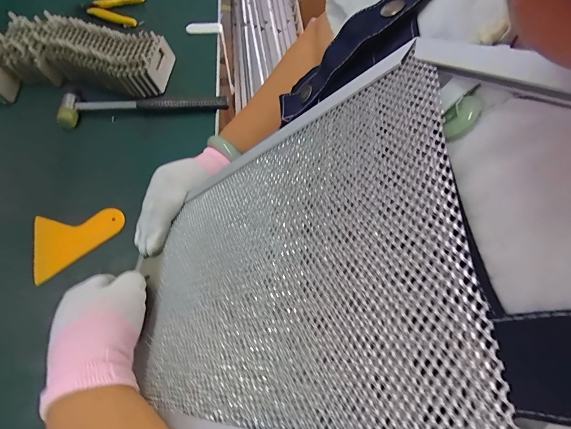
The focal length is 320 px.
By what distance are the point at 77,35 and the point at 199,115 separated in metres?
0.214

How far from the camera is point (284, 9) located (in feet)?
2.860

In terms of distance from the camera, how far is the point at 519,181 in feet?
0.379

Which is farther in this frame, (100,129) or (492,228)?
(100,129)

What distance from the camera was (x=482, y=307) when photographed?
11.1 centimetres

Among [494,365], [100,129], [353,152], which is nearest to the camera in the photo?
[494,365]

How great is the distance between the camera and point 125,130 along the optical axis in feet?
1.588

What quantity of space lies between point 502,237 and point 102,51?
533 millimetres

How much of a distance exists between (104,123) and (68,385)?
377 mm

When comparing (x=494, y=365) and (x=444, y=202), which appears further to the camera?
(x=444, y=202)

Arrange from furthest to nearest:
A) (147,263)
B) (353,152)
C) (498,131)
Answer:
(147,263) > (353,152) > (498,131)

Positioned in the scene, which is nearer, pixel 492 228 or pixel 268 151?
pixel 492 228

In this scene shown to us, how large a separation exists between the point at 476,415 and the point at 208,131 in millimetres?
477

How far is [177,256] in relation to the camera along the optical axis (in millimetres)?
327

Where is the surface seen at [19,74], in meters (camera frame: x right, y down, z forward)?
(-0.377, -0.198, 0.457)

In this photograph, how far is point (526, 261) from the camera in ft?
0.350

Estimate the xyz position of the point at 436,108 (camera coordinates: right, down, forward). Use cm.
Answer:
(6.9, -4.9, 14.8)

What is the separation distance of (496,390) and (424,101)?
0.403ft

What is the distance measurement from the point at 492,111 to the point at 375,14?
0.110 metres

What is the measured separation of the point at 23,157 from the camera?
46.6 cm

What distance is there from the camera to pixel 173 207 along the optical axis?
0.332 meters

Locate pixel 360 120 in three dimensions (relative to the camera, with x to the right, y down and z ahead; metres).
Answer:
(0.044, -0.055, 0.188)

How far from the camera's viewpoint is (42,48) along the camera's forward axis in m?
0.458
